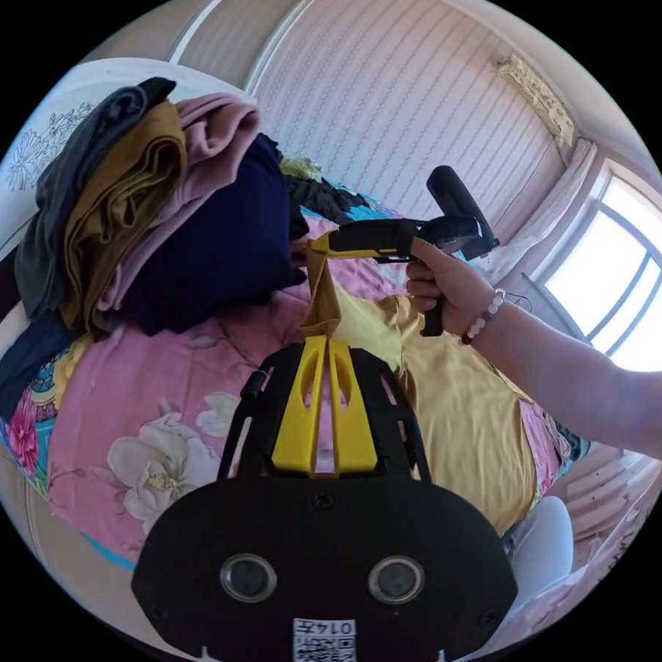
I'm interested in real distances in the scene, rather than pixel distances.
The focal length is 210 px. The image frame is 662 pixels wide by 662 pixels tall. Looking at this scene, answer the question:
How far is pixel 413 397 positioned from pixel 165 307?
14.28 inches

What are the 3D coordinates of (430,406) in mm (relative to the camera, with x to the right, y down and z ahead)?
(174, 131, 324)

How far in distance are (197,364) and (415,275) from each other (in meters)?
0.25

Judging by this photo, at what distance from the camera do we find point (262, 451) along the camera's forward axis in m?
0.06

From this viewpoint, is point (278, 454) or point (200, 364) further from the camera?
point (200, 364)

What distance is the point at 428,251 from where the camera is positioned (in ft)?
0.54

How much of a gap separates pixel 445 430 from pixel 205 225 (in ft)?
1.50

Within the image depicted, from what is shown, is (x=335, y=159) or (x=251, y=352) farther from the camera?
(x=335, y=159)

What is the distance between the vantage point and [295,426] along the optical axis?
0.07 m

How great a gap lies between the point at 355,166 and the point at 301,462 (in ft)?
6.97

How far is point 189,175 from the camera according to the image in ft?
0.44

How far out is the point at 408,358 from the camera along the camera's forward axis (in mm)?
385

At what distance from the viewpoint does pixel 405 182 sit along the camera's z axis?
1.60m

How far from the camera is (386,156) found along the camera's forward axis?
143.4cm

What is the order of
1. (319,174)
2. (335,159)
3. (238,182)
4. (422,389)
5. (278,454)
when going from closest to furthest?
(278,454)
(238,182)
(422,389)
(319,174)
(335,159)

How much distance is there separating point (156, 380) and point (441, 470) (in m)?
0.41

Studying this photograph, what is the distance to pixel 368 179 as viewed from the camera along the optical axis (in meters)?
1.61

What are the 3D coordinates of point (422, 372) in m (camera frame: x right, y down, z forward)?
(0.177, 0.078, 0.375)

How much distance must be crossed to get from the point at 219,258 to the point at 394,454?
0.23 m

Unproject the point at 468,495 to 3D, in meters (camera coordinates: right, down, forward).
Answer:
(0.231, 0.273, 0.234)

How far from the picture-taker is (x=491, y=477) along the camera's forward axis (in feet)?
0.89

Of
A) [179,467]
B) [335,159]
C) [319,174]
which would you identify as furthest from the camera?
[335,159]

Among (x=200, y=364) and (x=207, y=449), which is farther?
(x=200, y=364)
